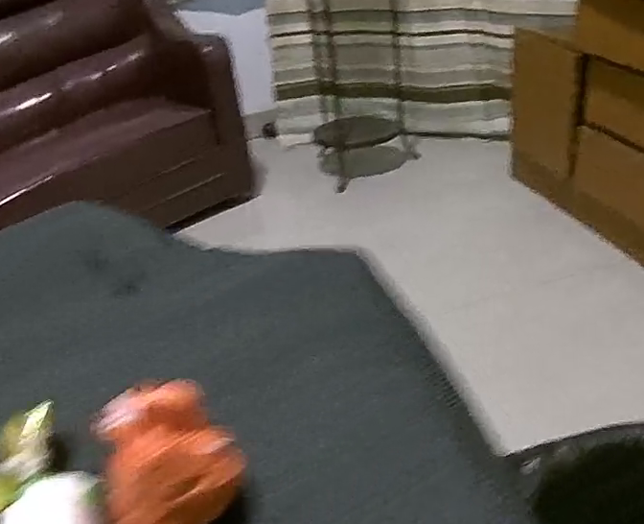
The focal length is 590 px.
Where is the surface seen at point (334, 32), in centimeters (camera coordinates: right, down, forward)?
(2.5, -76.5, 184.0)

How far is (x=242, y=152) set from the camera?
66.62 inches

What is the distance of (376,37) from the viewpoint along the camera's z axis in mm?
1809

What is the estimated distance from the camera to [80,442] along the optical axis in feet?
0.685

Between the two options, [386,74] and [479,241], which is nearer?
[479,241]

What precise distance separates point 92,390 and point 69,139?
1578 mm

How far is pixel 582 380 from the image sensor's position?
95.7cm

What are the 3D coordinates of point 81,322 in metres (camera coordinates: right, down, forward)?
(-0.125, 0.026, 0.286)

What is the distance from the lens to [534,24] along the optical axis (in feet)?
5.411

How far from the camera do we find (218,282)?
0.972 feet

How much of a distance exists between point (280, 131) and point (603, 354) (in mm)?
1480

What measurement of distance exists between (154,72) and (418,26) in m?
0.841

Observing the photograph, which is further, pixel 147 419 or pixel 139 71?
pixel 139 71

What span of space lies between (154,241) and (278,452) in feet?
0.874

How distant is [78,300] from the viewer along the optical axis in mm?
336

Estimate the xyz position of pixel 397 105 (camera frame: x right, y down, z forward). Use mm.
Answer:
(234, -527, 1896)

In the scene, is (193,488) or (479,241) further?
(479,241)

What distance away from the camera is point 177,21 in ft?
5.762

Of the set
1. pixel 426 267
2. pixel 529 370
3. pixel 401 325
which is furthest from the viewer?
pixel 426 267

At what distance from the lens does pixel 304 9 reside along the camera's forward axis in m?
1.893

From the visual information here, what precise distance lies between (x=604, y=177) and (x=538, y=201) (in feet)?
0.956

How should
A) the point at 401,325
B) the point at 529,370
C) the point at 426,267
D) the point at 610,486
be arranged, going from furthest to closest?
the point at 426,267 → the point at 529,370 → the point at 610,486 → the point at 401,325

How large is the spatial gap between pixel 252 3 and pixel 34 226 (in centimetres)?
178.6
